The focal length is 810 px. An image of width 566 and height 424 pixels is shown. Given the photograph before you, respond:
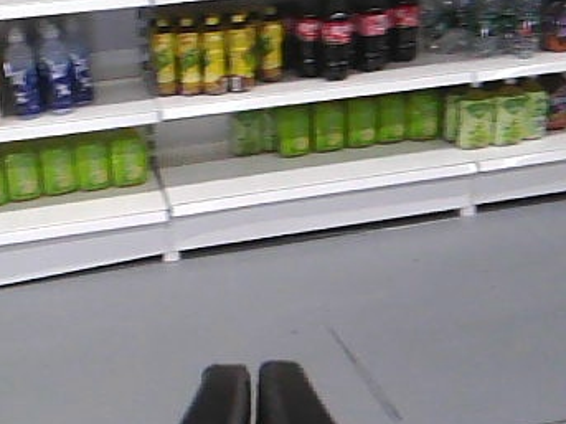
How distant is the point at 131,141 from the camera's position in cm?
230.2

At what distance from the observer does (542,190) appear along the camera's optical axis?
8.239 ft

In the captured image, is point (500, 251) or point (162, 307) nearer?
point (162, 307)

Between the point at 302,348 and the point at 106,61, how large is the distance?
1114 millimetres

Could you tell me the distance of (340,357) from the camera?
5.948 feet

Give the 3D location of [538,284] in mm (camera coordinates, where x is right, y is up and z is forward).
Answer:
(635, -182, 2075)

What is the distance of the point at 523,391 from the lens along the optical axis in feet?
5.500

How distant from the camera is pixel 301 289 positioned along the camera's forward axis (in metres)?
2.097

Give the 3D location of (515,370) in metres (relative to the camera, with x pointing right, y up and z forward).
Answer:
(0.486, -0.334, 1.743)

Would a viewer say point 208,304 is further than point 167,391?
Yes

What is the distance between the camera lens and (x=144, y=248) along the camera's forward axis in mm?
2234

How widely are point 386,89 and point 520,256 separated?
23.02 inches

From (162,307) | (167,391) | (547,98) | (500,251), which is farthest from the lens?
(547,98)

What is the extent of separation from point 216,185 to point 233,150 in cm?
23.5

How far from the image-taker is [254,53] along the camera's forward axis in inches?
91.14

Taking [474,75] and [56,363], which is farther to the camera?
[474,75]

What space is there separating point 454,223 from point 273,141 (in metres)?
0.604

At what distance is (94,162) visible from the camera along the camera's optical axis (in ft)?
7.537

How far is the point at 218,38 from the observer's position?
7.216 ft

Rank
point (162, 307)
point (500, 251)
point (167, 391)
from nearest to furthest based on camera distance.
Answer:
point (167, 391) → point (162, 307) → point (500, 251)

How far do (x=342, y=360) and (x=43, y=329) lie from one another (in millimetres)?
733

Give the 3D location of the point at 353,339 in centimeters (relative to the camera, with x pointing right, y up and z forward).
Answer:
(16.0, -29.2, 187.3)

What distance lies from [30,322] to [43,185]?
1.524ft
